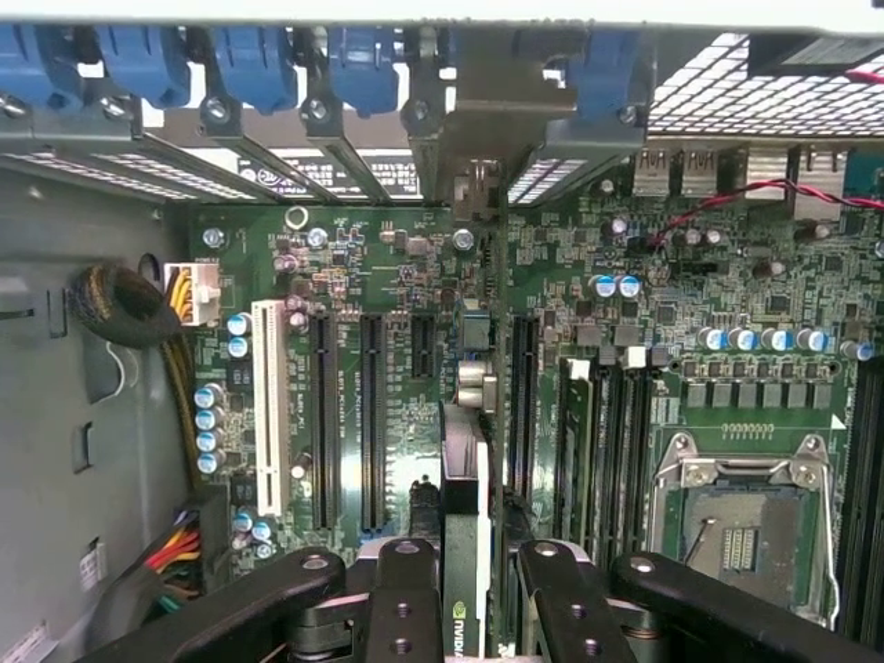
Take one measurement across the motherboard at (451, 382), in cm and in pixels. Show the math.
Physical span ≈ 27.5 cm
Edge pixels: (197, 362), (852, 416)
Span in pixels = √((852 − 197)² + (416 − 362)²) = 657 px
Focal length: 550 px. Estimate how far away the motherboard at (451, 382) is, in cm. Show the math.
Depth = focal length × physical span / span in pixels = 550 × 27.5 / 657 = 23.0 cm
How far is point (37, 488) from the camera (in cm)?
15.0
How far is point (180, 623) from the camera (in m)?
0.081
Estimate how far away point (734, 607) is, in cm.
8.7
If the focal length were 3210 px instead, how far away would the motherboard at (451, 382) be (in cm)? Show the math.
Depth = focal length × physical span / span in pixels = 3210 × 27.5 / 657 = 134.4 cm
